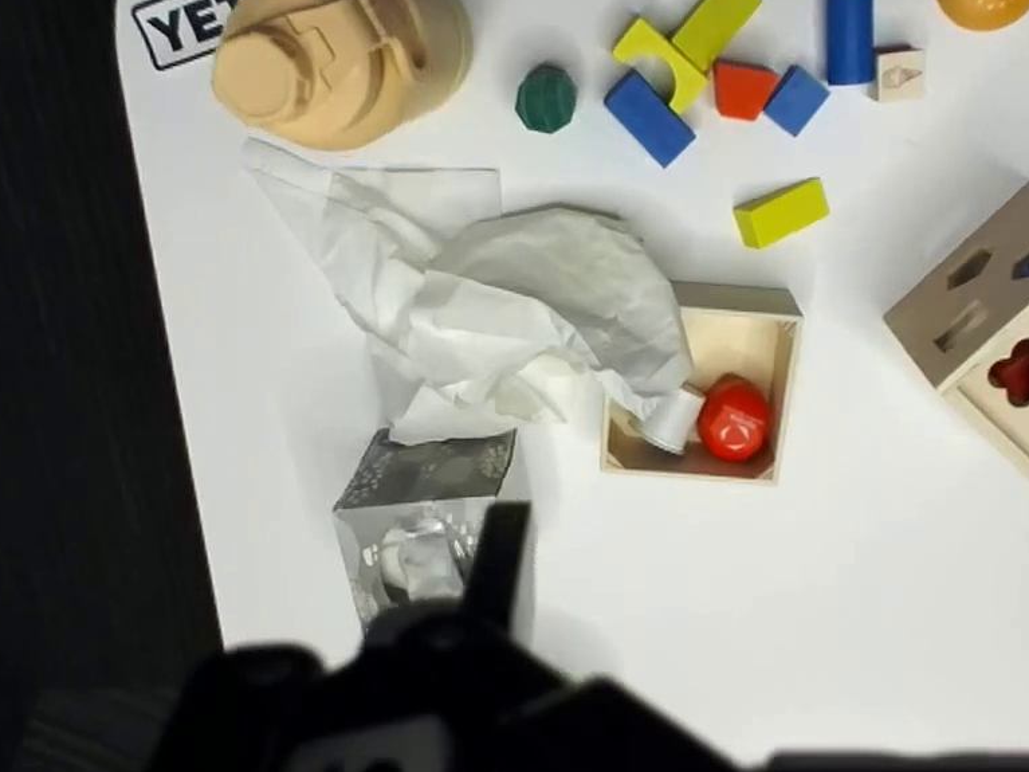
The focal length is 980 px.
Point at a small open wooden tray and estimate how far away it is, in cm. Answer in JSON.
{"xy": [694, 462], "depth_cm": 72.6}
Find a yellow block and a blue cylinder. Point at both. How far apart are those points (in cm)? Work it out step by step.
Yellow block: pixel (784, 215), depth ≈ 68.7 cm
Blue cylinder: pixel (849, 32), depth ≈ 62.5 cm
Difference in the image plane ≈ 10.7 cm
Depth difference = 68.7 − 62.5 = 6.2 cm
Total distance = √(difference in the image plane² + depth difference²) = √(10.7² + 6.2²) = 12.4 cm
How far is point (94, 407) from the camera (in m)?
1.596
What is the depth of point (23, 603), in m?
1.761
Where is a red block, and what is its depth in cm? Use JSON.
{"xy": [743, 90], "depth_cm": 63.5}
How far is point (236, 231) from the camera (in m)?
0.713
